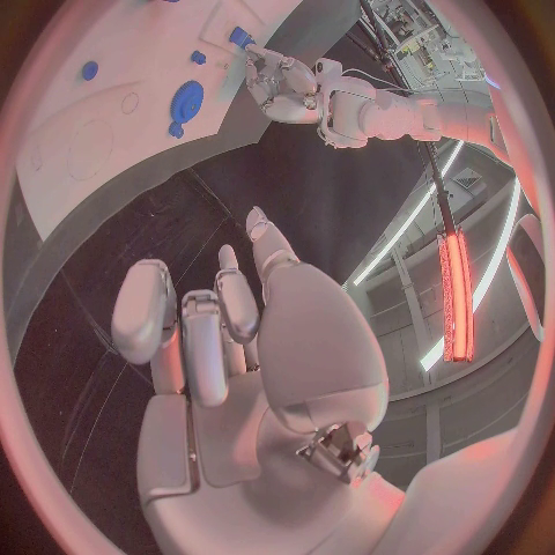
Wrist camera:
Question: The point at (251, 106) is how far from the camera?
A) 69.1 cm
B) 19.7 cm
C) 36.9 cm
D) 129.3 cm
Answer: C)

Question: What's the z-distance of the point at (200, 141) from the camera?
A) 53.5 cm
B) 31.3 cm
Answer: B)

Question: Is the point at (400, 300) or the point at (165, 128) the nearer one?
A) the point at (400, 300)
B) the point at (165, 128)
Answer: B)

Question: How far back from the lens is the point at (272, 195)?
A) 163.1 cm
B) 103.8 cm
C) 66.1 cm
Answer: B)

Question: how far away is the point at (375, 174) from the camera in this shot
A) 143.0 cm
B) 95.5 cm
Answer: B)

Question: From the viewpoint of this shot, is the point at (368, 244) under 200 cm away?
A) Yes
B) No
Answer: A)

